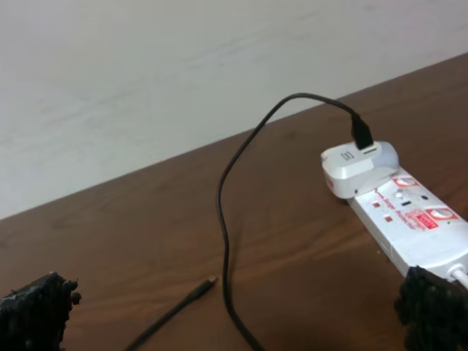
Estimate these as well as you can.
Relative to the gripper, the white plug at [358, 169] is on the right.
